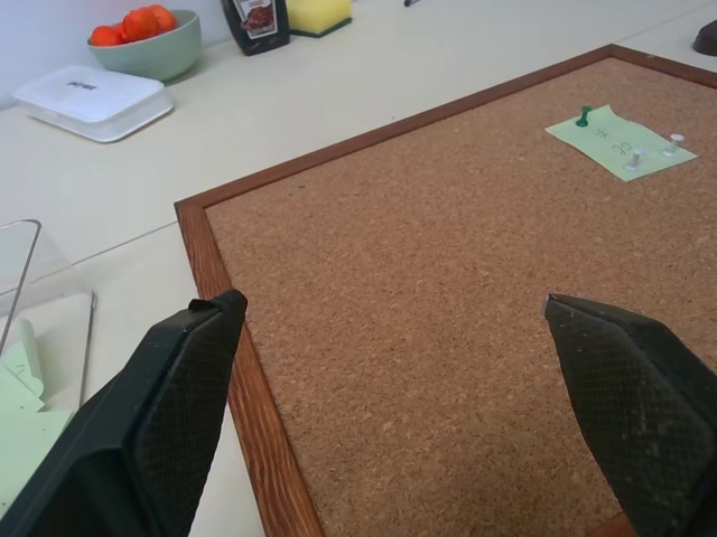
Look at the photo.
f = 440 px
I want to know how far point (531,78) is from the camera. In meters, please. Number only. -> 0.359
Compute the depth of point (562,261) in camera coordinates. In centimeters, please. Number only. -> 21.4
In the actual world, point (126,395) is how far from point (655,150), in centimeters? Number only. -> 31.1
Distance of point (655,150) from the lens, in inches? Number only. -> 10.4
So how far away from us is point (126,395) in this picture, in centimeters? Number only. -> 6.3
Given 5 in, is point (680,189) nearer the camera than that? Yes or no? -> no
